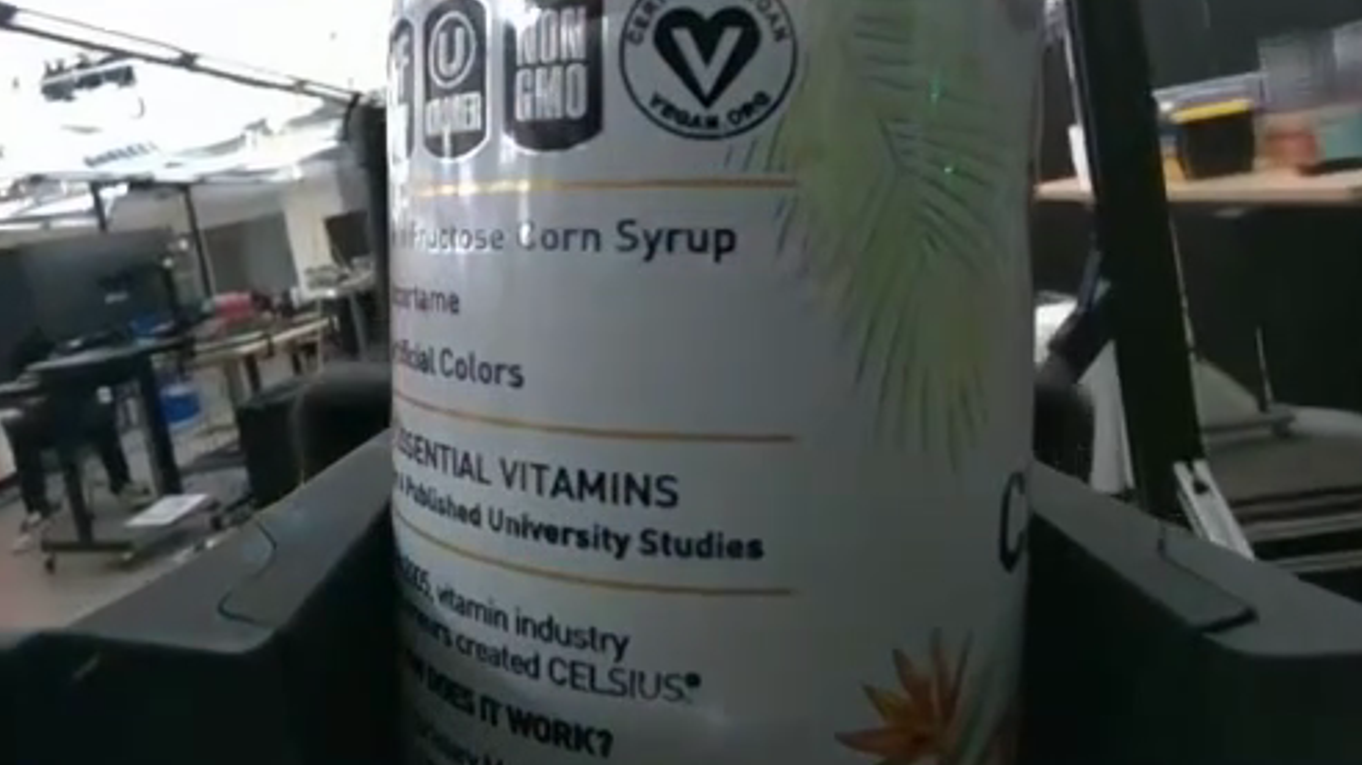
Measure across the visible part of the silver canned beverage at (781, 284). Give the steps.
Physical size ≈ 5.1 cm
Endpoints: (393, 284), (1029, 284)
Size in the image = 1029 − 393 = 636 px
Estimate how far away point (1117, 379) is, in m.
0.662
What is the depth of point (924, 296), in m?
0.064
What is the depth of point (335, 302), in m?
5.400
